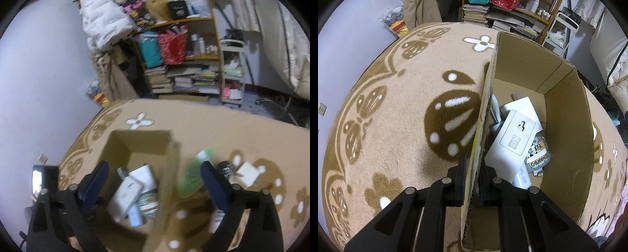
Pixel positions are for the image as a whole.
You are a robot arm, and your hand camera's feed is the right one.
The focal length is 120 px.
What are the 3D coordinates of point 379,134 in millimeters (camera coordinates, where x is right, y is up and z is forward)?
(-174, -15, 177)

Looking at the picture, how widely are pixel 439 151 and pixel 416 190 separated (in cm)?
11.1

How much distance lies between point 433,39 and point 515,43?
269 mm

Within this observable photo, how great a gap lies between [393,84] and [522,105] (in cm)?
26.5

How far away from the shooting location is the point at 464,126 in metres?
0.192

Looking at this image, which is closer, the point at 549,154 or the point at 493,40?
the point at 549,154

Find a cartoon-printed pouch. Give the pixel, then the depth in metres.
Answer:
(538, 155), 0.163 metres

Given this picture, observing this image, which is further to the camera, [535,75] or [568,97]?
[535,75]

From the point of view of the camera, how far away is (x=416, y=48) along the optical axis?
25.9 centimetres

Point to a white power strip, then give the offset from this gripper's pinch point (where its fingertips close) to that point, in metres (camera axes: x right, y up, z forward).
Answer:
[511,143], offset (0.053, 0.013, 0.018)

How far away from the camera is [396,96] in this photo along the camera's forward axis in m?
0.201

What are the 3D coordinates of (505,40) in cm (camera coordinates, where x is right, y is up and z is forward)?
(4.8, 12.2, 13.3)

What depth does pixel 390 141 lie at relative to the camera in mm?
175

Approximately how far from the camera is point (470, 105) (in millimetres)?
203

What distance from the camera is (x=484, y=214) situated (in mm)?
149

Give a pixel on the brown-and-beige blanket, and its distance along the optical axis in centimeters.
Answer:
(405, 116), 19.0 centimeters

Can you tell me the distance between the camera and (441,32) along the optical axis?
0.946ft

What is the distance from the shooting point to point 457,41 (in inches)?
10.43

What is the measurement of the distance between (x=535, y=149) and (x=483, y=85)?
147 millimetres

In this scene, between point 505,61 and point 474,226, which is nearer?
point 474,226

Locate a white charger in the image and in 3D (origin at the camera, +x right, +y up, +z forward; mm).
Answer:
(521, 106), at (81, 32, 179)

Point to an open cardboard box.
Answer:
[568, 120]
